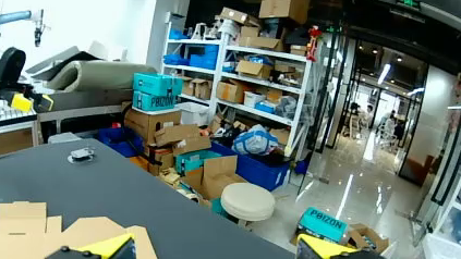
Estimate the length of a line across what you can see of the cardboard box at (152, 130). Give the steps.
True size ≈ 26.0 cm
Edge pixels: (152, 114), (152, 143)
Size in pixels = 143 − 114 = 29 px
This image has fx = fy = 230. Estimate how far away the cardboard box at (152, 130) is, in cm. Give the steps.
Distance = focal length × true size ÷ size in pixels = 230 × 26.0 ÷ 29 = 206.2 cm
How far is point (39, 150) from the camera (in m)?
0.656
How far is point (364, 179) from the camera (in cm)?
315.4
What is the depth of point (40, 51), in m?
2.111
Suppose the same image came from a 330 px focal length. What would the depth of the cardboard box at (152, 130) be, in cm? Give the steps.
Distance = focal length × true size ÷ size in pixels = 330 × 26.0 ÷ 29 = 295.9 cm
